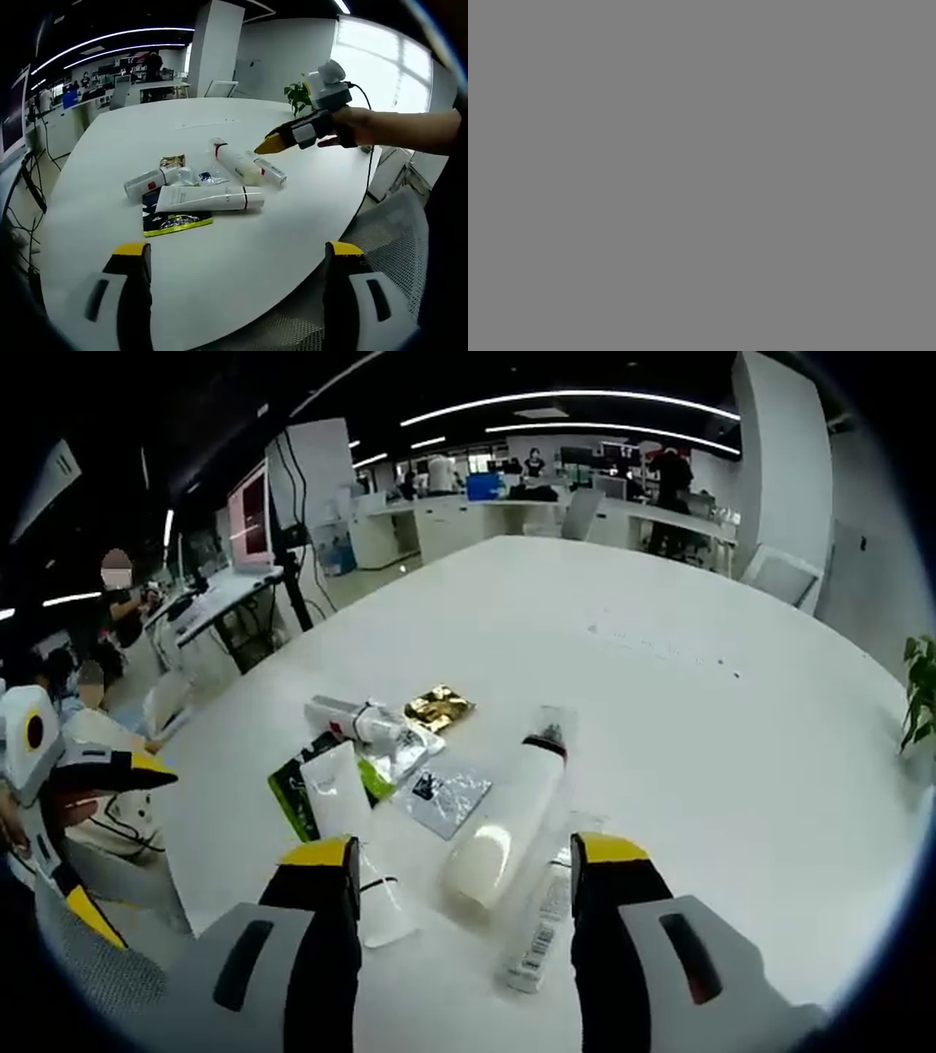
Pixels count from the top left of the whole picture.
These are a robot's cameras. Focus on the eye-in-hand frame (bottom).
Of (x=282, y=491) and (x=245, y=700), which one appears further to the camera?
(x=282, y=491)

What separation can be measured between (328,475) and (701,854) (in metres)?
4.93

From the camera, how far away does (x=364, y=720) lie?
28.3 cm

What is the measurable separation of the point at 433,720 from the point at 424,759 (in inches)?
2.02

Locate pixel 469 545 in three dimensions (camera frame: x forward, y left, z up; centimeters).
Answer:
(242.2, -4.2, 136.5)

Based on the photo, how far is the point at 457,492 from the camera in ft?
12.87

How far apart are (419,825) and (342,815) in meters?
0.06

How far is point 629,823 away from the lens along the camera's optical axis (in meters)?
0.20

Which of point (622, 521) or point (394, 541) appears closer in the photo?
point (622, 521)

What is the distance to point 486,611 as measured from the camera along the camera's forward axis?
0.50 m

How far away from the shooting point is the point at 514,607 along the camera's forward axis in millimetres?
498

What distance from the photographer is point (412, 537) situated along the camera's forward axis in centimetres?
339.3

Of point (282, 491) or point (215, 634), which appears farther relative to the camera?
point (282, 491)

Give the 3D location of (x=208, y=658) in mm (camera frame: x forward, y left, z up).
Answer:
(1275, 1416, 247)

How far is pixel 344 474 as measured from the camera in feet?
10.98

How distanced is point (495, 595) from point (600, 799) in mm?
428

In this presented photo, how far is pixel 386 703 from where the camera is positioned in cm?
35.1
